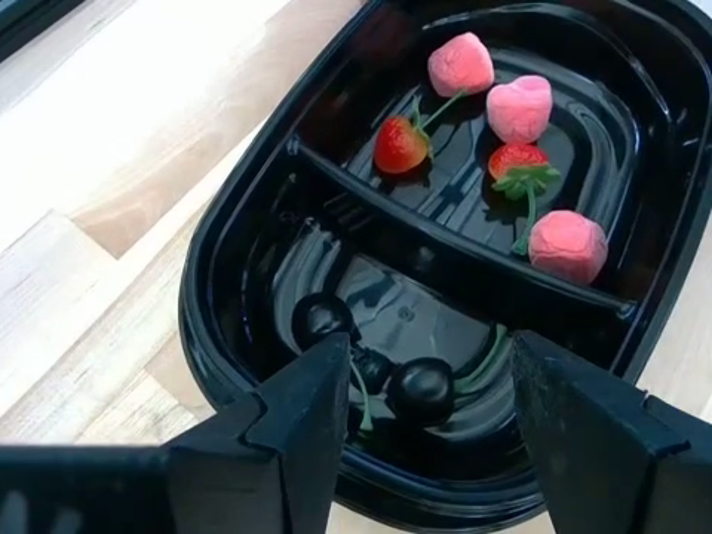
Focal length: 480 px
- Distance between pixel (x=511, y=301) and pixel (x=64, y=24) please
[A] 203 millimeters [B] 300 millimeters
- [B]
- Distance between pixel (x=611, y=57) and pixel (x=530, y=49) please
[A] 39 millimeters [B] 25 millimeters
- [A]
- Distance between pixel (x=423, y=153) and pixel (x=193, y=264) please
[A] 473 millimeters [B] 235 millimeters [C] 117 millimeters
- [C]
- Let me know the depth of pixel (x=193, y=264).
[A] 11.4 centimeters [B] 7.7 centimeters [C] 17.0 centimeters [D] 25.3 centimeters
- [C]
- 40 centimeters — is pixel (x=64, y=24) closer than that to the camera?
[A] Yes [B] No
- [A]
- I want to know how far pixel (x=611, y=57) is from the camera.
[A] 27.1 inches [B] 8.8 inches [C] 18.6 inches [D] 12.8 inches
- [B]
